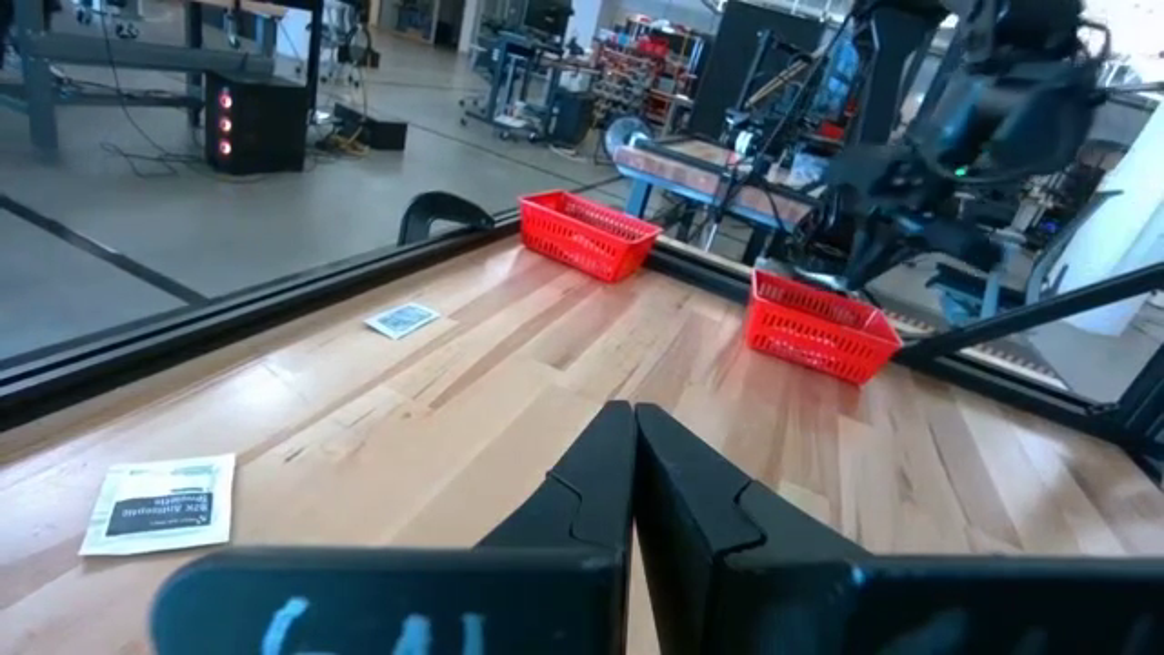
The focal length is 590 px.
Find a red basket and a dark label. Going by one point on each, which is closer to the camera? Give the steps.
Red basket: pixel (822, 330), depth ≈ 58.1 cm
Dark label: pixel (179, 510), depth ≈ 26.7 cm
Comparison: 26.7 < 58.1
Closer: dark label
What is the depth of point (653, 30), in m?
3.895
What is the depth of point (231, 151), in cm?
319.9
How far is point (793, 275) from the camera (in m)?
0.715
